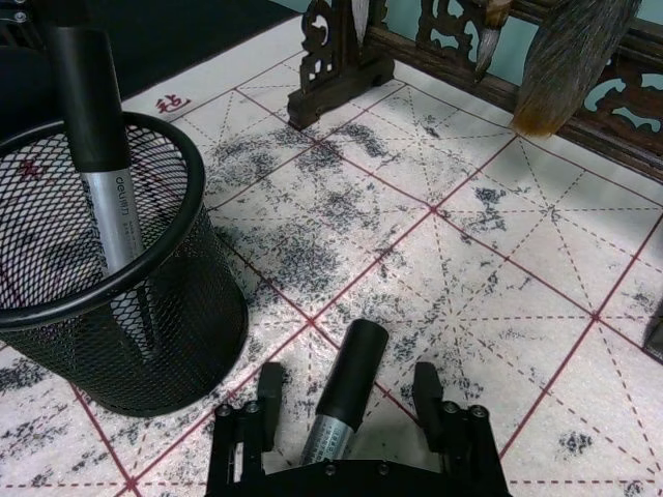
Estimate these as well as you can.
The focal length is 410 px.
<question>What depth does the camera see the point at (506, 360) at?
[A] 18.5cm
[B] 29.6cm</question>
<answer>[A] 18.5cm</answer>
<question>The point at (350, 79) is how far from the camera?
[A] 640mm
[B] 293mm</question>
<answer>[B] 293mm</answer>
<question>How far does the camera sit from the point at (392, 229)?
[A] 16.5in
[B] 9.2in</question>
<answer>[B] 9.2in</answer>
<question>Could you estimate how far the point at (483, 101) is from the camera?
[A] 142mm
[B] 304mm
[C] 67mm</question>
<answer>[B] 304mm</answer>
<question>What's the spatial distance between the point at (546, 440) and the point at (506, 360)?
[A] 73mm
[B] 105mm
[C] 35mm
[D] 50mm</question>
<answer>[C] 35mm</answer>
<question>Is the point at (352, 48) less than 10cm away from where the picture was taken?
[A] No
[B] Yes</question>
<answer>[A] No</answer>
